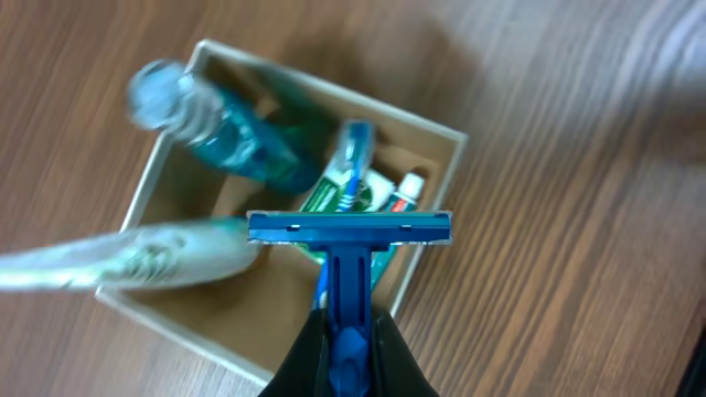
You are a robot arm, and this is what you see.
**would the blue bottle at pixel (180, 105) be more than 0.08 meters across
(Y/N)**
N.

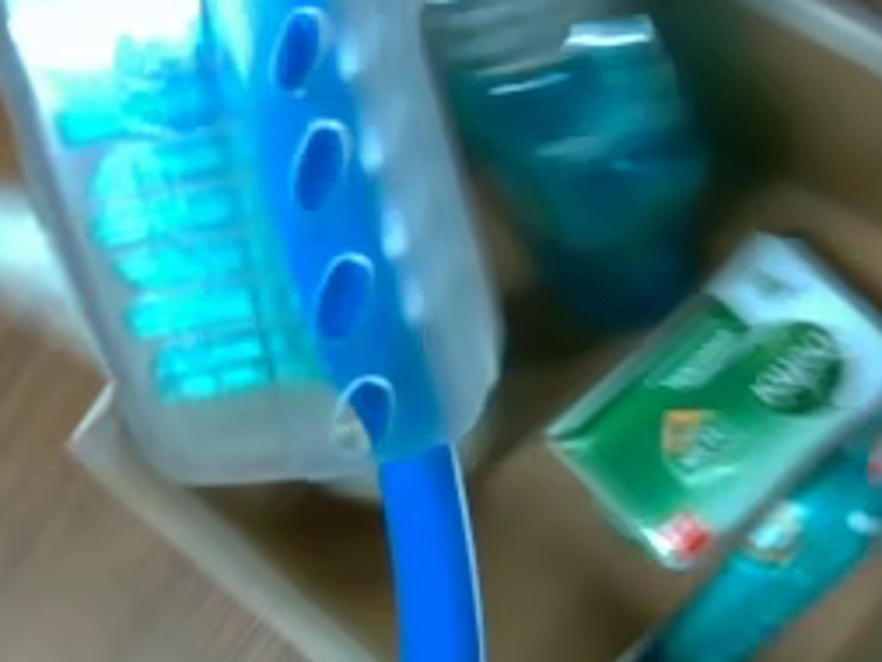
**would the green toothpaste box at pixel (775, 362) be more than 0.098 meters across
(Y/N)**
N.

